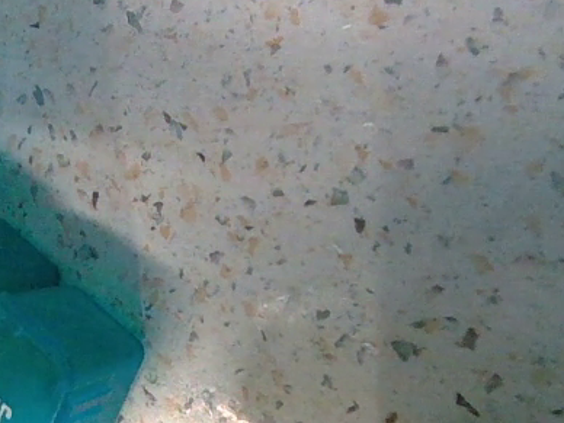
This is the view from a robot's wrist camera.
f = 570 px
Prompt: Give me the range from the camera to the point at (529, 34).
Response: 8.3 centimeters or so.

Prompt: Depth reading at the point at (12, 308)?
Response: 10.6 centimeters or so.

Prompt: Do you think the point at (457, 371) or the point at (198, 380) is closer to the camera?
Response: The point at (457, 371) is closer.

